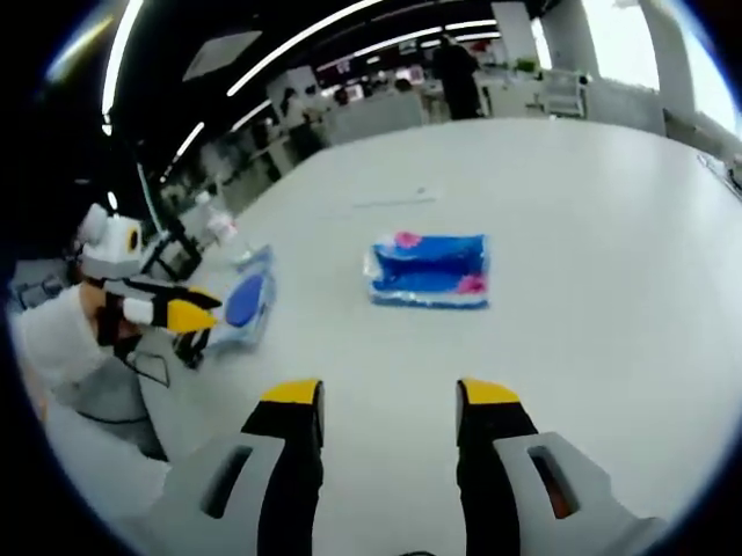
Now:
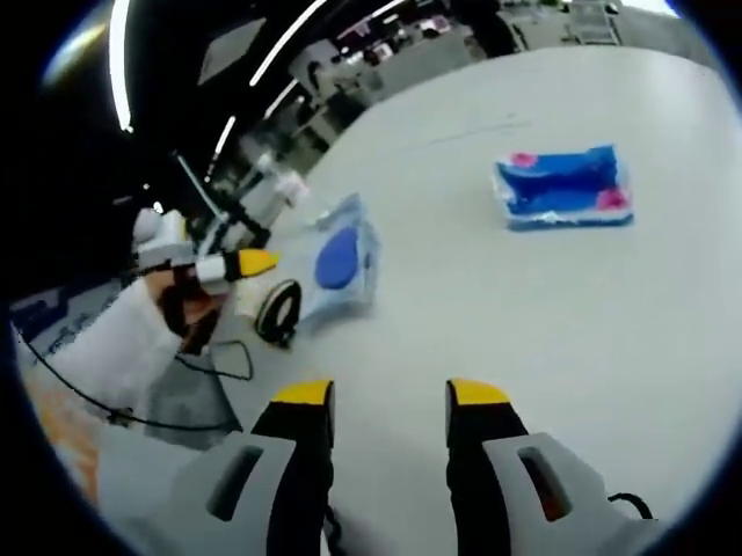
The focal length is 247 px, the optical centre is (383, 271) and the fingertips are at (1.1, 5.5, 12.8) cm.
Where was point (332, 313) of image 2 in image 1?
[229, 346]
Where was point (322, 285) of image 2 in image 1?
[228, 321]
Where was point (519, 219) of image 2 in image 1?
[381, 296]
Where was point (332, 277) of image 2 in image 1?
[235, 316]
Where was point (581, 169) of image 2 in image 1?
[447, 257]
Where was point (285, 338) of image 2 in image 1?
[194, 360]
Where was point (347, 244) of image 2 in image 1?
[253, 291]
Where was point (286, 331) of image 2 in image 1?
[196, 354]
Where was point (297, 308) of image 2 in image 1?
[207, 336]
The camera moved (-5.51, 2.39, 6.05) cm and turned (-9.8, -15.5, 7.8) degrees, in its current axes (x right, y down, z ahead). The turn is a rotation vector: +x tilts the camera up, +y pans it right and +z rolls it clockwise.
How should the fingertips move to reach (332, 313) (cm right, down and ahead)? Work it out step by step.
Same point in image 1: (229, 346)
Lens distortion: too large to triangulate
Estimated depth ≈ 29.6 cm
Right of the camera ≈ -6.3 cm
Down from the camera ≈ 5.1 cm
Offset = (right, down, depth) − fingertips = (-6.3, 5.1, 29.6) − (1.1, 5.5, 12.8) = (-7.4, -0.4, 16.8) cm
Between the fingers? no
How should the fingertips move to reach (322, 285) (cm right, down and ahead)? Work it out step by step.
Same point in image 1: (228, 321)
Lens distortion: too large to triangulate
Estimated depth ≈ 32.7 cm
Right of the camera ≈ -8.3 cm
Down from the camera ≈ 1.9 cm
Offset = (right, down, depth) − fingertips = (-8.3, 1.9, 32.7) − (1.1, 5.5, 12.8) = (-9.4, -3.6, 19.9) cm
Between the fingers? no
